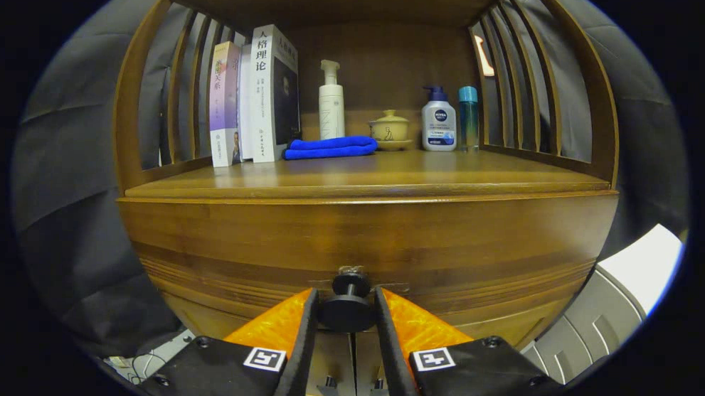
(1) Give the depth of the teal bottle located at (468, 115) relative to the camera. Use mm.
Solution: 358 millimetres
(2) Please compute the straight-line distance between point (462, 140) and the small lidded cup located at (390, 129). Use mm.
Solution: 140 millimetres
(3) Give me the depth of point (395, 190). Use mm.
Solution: 134 millimetres
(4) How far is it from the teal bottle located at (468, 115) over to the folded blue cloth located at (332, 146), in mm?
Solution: 254 millimetres
